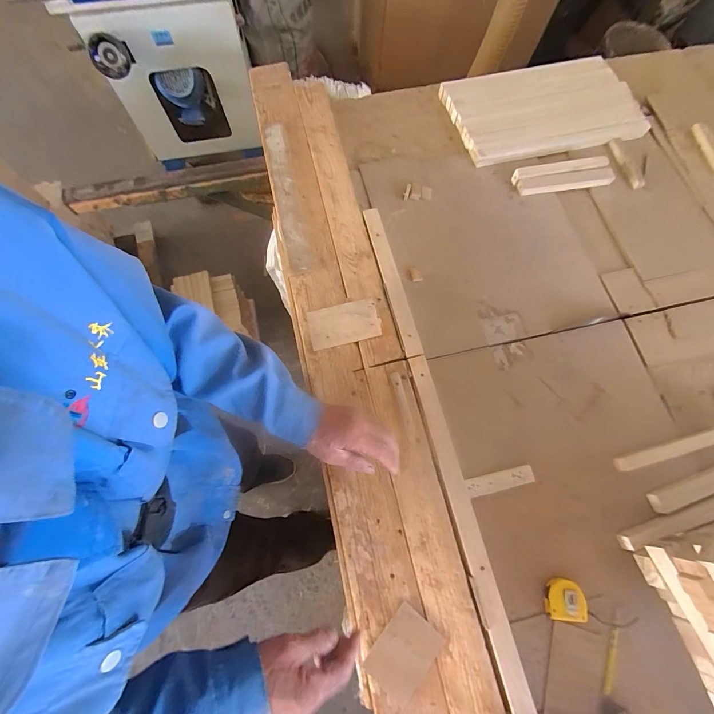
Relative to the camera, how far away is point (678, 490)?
0.571 m

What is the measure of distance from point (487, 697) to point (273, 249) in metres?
0.884

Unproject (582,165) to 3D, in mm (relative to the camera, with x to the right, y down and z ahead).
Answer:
(508, -432, 773)

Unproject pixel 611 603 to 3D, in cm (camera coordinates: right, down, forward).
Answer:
(38.7, 37.5, 52.2)

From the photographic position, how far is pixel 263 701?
1.173 feet

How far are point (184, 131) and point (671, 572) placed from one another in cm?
192.6

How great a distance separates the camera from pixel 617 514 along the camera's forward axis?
0.574 metres

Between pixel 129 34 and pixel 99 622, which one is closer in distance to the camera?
pixel 99 622

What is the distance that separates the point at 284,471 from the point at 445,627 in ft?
2.994

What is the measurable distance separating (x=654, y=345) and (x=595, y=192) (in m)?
0.363

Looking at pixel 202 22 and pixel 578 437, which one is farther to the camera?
pixel 202 22

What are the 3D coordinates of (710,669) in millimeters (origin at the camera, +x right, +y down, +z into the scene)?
(466, 411, 452)

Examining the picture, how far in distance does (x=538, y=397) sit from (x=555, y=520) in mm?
209

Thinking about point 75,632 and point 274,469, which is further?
point 274,469

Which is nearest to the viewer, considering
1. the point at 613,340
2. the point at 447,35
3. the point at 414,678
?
the point at 414,678

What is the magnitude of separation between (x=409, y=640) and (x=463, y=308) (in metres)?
0.563

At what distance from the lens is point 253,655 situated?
0.374 metres

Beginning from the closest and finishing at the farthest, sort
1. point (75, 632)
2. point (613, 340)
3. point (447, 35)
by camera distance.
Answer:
point (75, 632) → point (613, 340) → point (447, 35)

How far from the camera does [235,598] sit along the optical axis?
115.8cm

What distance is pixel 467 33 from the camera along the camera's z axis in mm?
1379

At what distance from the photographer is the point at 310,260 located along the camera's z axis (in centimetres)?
70.2

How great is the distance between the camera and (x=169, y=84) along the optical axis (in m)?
1.221

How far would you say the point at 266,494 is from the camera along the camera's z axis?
1287mm
